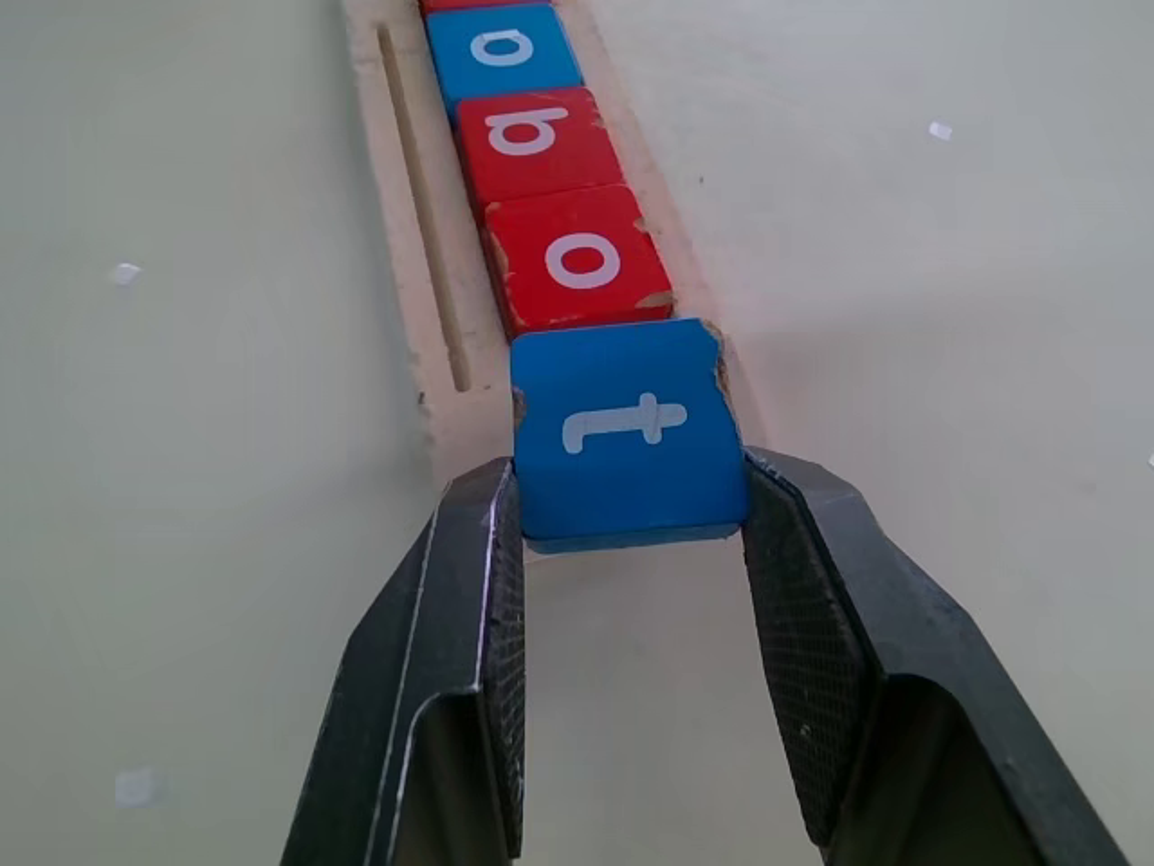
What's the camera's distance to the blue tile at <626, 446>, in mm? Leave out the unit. 97
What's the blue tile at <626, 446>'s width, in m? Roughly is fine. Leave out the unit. 0.03
